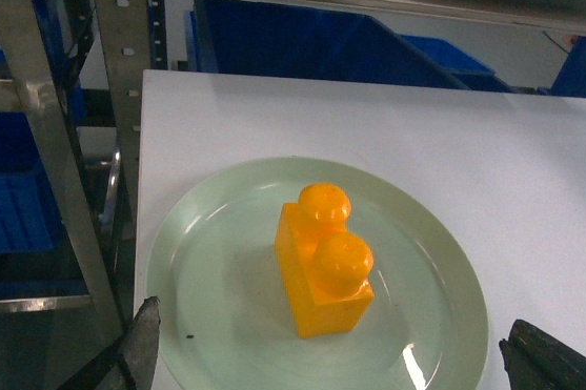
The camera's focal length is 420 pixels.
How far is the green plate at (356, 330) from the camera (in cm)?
21.3
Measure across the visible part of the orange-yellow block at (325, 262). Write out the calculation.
True size ≈ 7.8 cm
Edges: (307, 187), (343, 332)
Apparent size = √((343 - 307)² + (332 - 187)²) = 149 px
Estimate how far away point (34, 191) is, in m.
0.687
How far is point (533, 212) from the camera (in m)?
0.334
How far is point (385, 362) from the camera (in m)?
0.222
